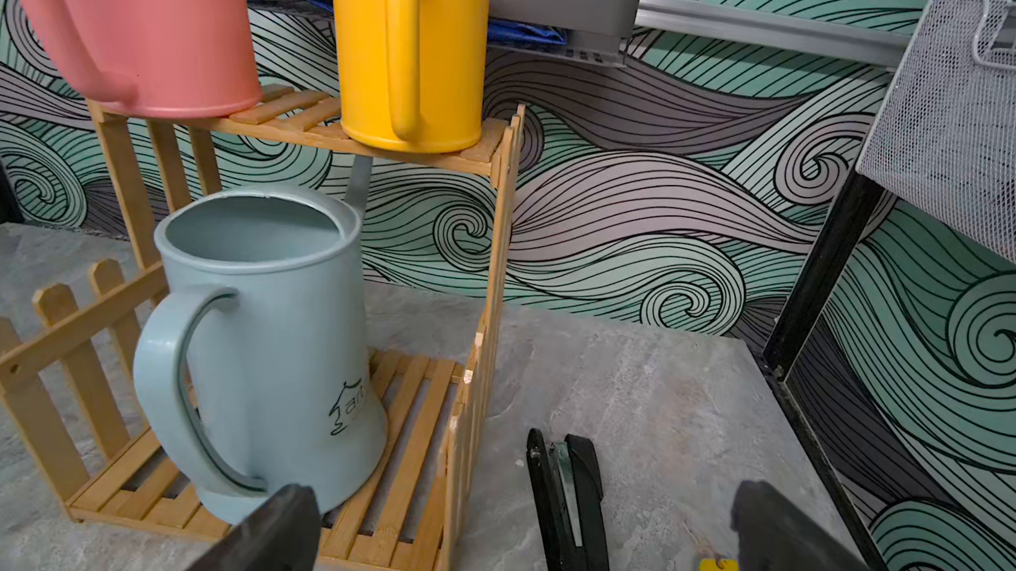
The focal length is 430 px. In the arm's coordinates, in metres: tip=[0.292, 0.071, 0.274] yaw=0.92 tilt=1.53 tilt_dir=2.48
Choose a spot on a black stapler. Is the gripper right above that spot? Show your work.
Black stapler: at (570, 519)
Where the gripper would land: below the image
Offset right in the image ≈ 0.071 m
Offset up in the image ≈ 0.155 m
Image right, in the arm's axes = (cos(yaw), sin(yaw)) = (cos(0.92), sin(0.92)) = (0.606, 0.796)
Image up, in the arm's axes = (-sin(yaw), cos(yaw)) = (-0.796, 0.606)
Move = offset right × image right + offset up × image up = 0.071 × (0.606, 0.796) + 0.155 × (-0.796, 0.606) = (-0.080, 0.150) m
Target = tip + move = (0.292, 0.071) + (-0.080, 0.150) = (0.212, 0.221) m
Length of the move = √((-0.080)² + 0.150²) = 0.170 m
Lined up (within 0.02 m)? 0.170 ≥ 0.02, so no
